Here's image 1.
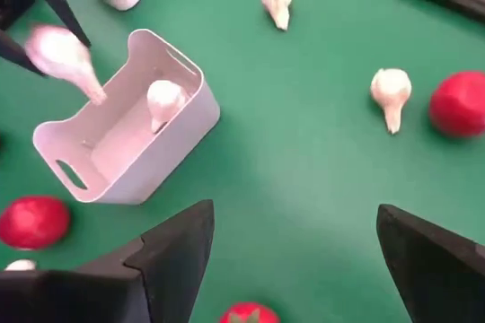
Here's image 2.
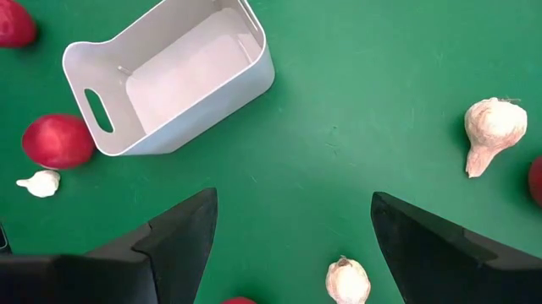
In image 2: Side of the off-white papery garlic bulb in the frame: left.
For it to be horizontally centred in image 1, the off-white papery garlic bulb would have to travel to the right.
